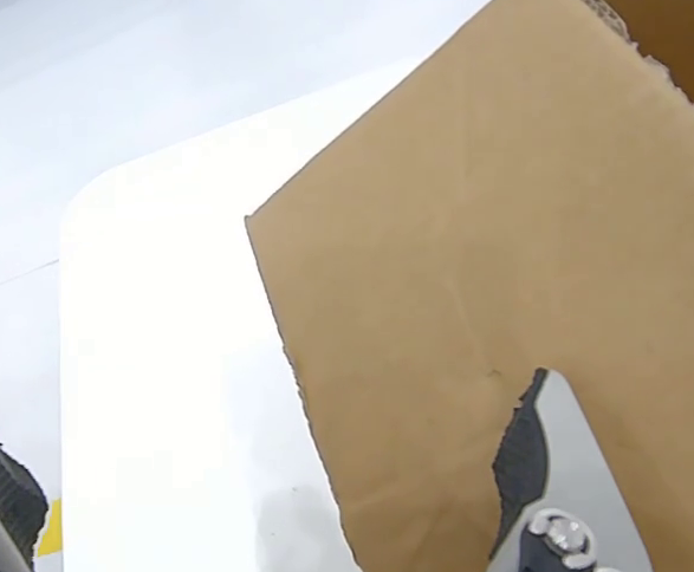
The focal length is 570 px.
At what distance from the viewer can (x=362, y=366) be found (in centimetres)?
15.5

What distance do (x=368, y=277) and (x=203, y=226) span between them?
0.217m

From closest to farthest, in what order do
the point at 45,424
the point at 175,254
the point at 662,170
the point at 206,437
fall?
the point at 662,170 < the point at 206,437 < the point at 175,254 < the point at 45,424

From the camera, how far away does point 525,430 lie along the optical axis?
109 millimetres

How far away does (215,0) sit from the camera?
175.1 cm

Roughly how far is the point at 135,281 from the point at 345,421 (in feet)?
0.751

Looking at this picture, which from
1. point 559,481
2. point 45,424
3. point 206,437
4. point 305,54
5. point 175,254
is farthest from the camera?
point 305,54

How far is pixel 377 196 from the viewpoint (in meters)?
0.171

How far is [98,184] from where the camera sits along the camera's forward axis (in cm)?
38.8

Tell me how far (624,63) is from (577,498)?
108 millimetres

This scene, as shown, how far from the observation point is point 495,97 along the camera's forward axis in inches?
6.36

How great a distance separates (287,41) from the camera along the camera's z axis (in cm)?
157.6

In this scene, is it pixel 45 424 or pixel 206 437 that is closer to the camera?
pixel 206 437

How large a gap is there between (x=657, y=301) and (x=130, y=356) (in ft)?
0.869

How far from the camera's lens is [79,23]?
1842 mm

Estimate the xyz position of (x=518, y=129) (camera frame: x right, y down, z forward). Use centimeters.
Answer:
(4.2, -3.9, 15.4)

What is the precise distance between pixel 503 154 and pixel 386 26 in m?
1.517

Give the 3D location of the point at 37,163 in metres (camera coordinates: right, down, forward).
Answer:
(-0.854, -0.349, 1.489)

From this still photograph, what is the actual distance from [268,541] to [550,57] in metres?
0.213

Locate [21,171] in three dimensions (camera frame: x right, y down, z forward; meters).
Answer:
(-0.895, -0.327, 1.478)

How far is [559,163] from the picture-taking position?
0.476 ft

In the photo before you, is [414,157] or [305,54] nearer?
[414,157]

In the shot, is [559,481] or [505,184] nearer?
[559,481]
